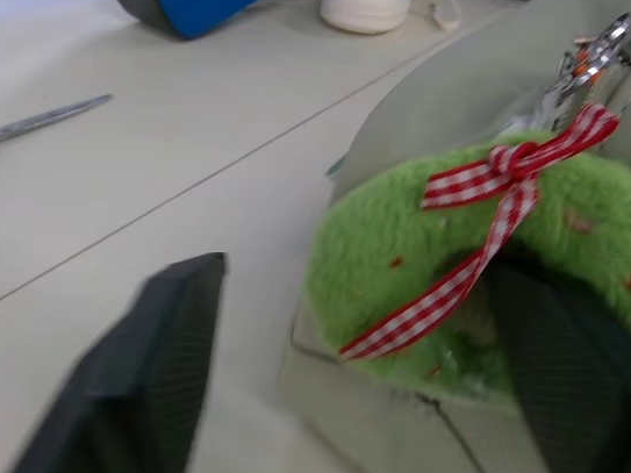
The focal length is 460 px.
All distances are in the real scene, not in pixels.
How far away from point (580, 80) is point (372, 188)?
2.28 inches

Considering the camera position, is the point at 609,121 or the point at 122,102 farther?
the point at 122,102

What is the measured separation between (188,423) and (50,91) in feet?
1.317

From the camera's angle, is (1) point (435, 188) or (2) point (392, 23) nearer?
(1) point (435, 188)

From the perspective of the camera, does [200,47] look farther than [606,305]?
Yes

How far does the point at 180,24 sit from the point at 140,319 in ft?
1.472

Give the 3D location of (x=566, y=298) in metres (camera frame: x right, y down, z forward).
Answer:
(0.042, 0.010, 0.076)

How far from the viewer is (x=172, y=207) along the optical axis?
288mm

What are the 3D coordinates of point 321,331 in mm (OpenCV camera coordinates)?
(1, 21, 100)

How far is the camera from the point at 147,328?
0.069 meters

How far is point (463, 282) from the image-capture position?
86 millimetres

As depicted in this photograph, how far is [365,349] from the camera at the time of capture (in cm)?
9.4

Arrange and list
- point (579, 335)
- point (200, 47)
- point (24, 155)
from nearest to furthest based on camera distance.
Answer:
point (579, 335) < point (24, 155) < point (200, 47)

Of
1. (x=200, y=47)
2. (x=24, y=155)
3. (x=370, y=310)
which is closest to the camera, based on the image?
(x=370, y=310)

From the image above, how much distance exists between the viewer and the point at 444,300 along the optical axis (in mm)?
87

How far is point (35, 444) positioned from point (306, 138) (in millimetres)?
315

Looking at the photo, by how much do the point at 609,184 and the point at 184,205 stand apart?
25.3 centimetres

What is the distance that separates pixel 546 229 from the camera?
0.271ft

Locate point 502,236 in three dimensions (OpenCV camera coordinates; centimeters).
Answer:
(3.3, 0.0, 8.2)

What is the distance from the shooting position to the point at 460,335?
0.096 metres

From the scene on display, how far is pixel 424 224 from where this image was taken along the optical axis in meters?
0.088

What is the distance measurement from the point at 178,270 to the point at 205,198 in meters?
0.218

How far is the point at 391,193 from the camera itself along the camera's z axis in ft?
0.290
